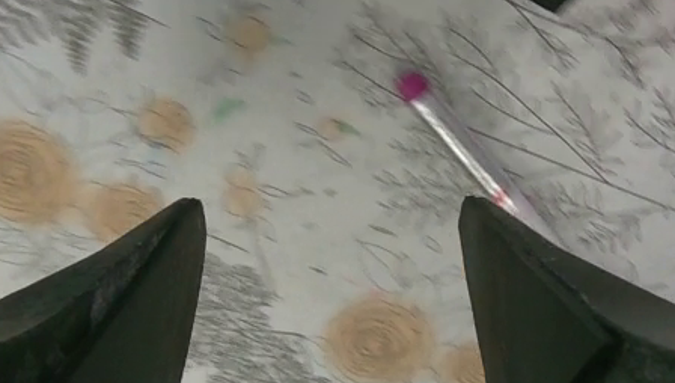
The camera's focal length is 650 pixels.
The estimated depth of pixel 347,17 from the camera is 0.21 meters.
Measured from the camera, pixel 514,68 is 0.22 meters away.
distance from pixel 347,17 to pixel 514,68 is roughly 0.06 meters
